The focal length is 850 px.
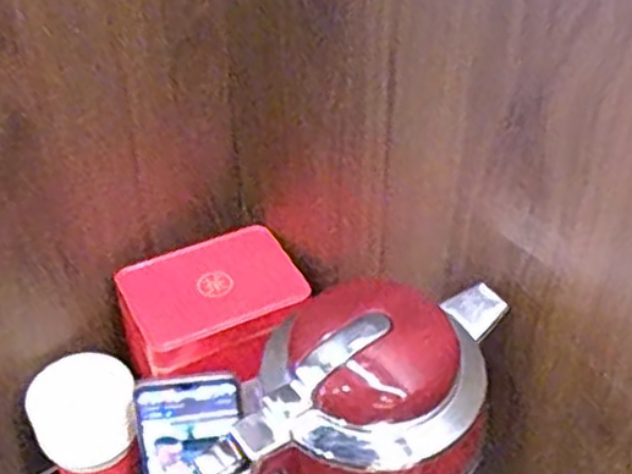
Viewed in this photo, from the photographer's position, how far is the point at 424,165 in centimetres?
50.6

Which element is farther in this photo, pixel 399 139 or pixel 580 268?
pixel 399 139

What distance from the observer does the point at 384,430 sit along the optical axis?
416mm

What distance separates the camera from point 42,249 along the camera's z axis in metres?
0.651

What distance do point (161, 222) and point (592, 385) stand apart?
359 millimetres

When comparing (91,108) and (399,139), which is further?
(91,108)

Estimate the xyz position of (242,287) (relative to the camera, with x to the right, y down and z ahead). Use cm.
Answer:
(-5.7, 4.0, 66.3)

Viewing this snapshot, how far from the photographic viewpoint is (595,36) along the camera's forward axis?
36.5 cm

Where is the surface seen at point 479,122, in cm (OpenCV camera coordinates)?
(8.8, -6.1, 45.0)

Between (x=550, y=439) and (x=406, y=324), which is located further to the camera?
(x=550, y=439)

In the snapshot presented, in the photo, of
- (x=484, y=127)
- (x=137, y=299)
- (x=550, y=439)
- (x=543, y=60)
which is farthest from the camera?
(x=137, y=299)

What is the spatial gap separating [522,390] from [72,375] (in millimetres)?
361

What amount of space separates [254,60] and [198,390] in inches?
9.72

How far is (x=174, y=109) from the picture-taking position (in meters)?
0.627

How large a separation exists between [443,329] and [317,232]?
25.6cm

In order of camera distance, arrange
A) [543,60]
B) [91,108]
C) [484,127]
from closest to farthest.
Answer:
[543,60] → [484,127] → [91,108]

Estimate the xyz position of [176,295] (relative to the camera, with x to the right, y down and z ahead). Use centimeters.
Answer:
(-10.7, 4.5, 66.0)

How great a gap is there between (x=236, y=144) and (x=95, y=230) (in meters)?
0.126

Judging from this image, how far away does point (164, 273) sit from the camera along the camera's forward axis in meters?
0.669

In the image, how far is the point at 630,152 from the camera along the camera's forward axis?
0.373 meters

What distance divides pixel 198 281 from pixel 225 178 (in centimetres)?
8.3

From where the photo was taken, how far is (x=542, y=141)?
41.6 centimetres

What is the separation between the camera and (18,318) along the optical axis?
681 millimetres
